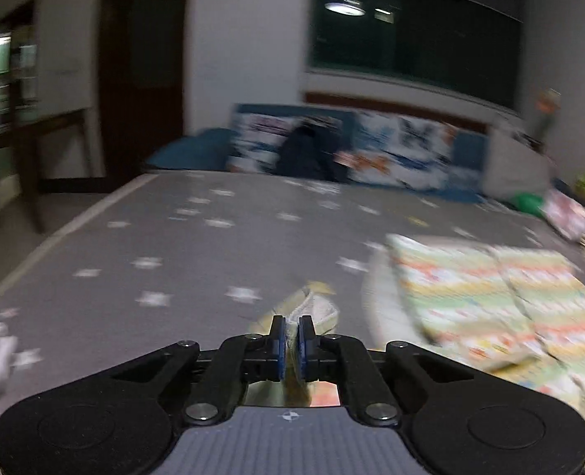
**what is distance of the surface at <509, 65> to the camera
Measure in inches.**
81.2

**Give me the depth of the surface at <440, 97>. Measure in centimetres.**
218.3

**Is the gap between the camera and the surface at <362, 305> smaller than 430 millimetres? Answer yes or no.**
yes

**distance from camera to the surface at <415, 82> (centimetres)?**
222.9

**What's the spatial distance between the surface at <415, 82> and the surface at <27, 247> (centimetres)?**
320.4

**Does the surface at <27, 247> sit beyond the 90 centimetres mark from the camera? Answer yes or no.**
yes

